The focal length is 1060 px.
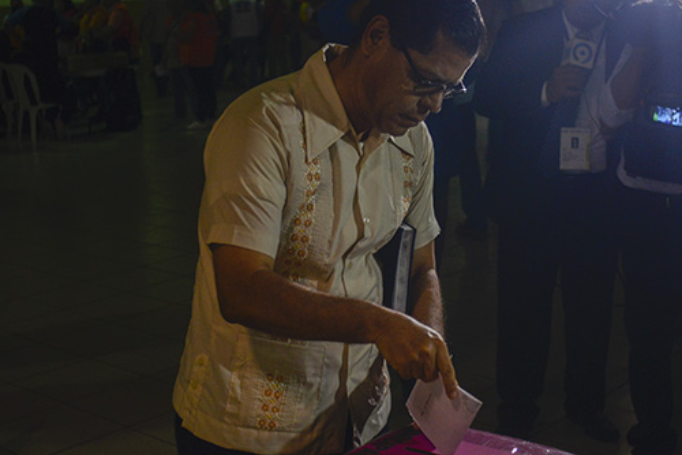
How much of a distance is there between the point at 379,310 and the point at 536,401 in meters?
2.61

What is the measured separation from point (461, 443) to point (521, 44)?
2.18 metres

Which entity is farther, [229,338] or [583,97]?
[583,97]

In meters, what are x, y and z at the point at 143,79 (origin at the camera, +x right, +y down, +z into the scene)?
(-3.42, -2.55, 18.69)

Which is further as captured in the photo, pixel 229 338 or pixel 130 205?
pixel 130 205

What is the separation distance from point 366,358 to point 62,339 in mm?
3369

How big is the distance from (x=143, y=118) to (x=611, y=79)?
1127cm

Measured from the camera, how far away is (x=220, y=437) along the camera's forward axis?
1.61 m

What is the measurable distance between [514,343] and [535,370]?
0.12 meters

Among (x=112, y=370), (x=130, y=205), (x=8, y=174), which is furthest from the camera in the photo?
(x=8, y=174)

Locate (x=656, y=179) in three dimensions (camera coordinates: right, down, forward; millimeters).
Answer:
(902, -136, 3004)

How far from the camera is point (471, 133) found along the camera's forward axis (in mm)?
6440

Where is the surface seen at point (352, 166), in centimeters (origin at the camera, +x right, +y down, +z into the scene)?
(2, -9, 162)

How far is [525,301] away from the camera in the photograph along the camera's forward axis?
11.5 feet

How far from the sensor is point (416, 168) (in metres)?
1.77

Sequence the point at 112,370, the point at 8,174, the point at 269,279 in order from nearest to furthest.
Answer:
the point at 269,279 < the point at 112,370 < the point at 8,174

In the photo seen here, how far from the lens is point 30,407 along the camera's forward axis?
3980 mm

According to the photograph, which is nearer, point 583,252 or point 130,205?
point 583,252

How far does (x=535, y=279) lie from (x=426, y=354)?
226cm

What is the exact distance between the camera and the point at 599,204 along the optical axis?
340cm

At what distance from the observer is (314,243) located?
159cm

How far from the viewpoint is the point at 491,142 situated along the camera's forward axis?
3.67 m

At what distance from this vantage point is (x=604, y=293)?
347cm
